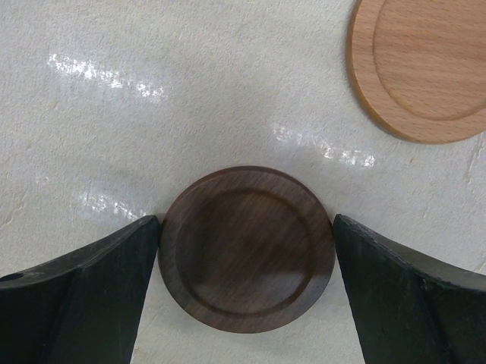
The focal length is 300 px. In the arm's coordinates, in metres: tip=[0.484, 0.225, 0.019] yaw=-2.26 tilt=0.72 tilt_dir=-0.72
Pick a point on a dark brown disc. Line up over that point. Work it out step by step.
Dark brown disc: pixel (247, 254)
Spot straight below the gripper: (246, 222)
Offset right in the picture ≈ 0.000 m
Offset up in the picture ≈ -0.016 m
Picture right, in the arm's axes = (cos(yaw), sin(yaw)) = (cos(-2.26), sin(-2.26)) = (-0.636, -0.772)
Picture up, in the arm's axes = (-sin(yaw), cos(yaw)) = (0.772, -0.636)
Move = offset right × picture right + offset up × picture up = 0.000 × (-0.636, -0.772) + (-0.016) × (0.772, -0.636) = (-0.012, 0.010) m
New position = tip + move = (0.484, 0.225) + (-0.012, 0.010) = (0.472, 0.235) m
Distance to move = √((-0.012)² + 0.010²) = 0.016 m
Lined up already (within 0.02 m)? 0.016 < 0.02, so yes
